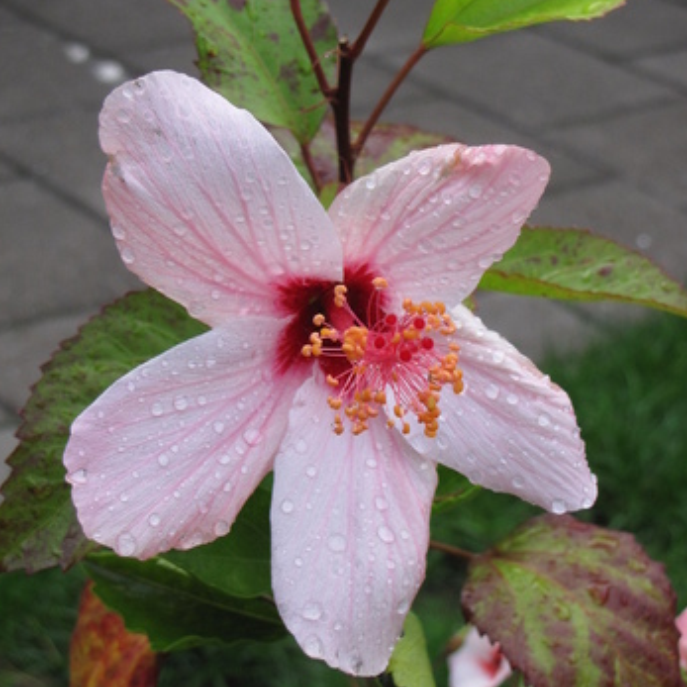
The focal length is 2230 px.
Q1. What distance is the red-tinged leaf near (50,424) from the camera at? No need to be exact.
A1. 456 mm

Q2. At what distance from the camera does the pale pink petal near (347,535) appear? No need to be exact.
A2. 425 mm

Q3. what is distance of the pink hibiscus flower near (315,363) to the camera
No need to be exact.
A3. 448 mm

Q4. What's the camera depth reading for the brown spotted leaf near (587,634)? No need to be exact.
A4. 488 mm

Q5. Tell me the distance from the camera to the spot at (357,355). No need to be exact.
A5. 436 mm

